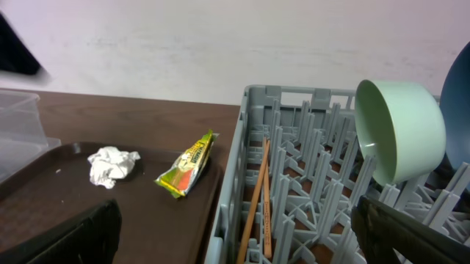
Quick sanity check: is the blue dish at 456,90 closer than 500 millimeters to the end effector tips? Yes
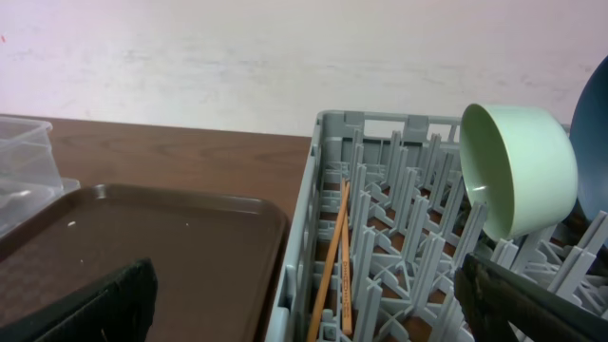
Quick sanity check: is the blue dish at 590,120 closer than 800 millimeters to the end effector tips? Yes
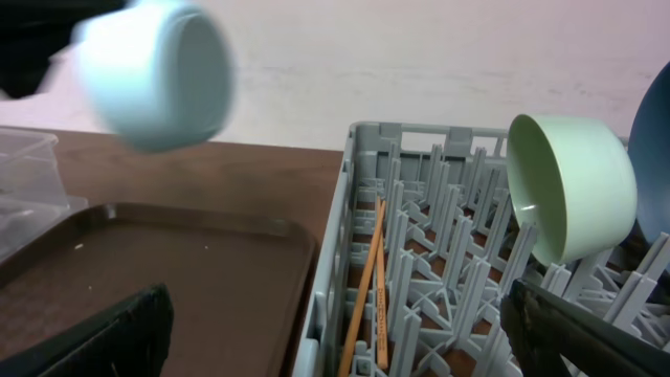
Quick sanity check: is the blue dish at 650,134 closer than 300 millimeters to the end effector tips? No
